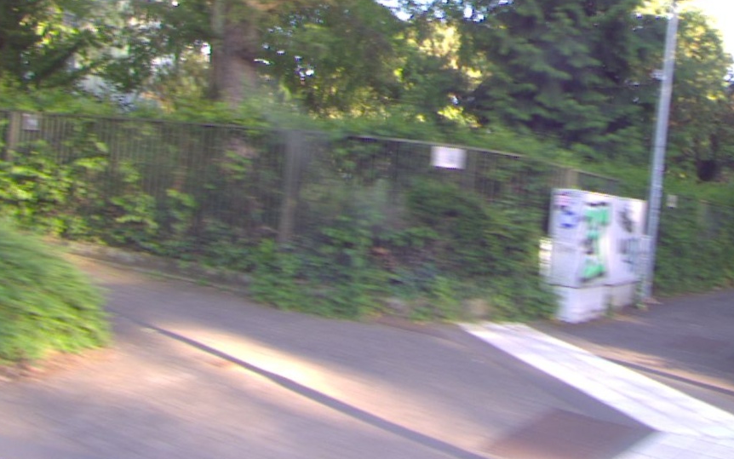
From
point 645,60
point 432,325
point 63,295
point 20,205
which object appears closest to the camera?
point 63,295

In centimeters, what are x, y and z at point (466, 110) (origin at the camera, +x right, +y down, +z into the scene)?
(209, -239, 1733)

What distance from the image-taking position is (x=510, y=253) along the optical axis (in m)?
9.25

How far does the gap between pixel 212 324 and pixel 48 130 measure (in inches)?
206

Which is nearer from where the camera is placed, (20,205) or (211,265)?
(211,265)

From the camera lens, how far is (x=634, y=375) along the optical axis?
23.5ft

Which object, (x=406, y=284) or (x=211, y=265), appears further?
(x=211, y=265)

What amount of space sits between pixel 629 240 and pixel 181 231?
18.4 feet

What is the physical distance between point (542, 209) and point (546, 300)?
103cm

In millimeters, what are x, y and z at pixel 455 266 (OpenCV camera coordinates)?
(972, 383, 8953)

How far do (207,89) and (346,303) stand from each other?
19.0 m

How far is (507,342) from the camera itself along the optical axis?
8129mm

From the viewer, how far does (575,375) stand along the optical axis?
276 inches

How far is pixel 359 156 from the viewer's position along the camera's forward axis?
8973 mm

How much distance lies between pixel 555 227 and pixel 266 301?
11.0 ft

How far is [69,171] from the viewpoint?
443 inches

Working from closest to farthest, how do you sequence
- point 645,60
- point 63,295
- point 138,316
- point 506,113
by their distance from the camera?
point 63,295
point 138,316
point 506,113
point 645,60

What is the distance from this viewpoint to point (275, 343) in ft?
24.2

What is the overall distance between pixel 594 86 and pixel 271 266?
37.3 feet

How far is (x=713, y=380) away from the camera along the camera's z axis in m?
7.27

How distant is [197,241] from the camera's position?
32.8 ft

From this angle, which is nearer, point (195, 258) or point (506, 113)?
point (195, 258)

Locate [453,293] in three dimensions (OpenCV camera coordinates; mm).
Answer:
(926, 650, 8830)
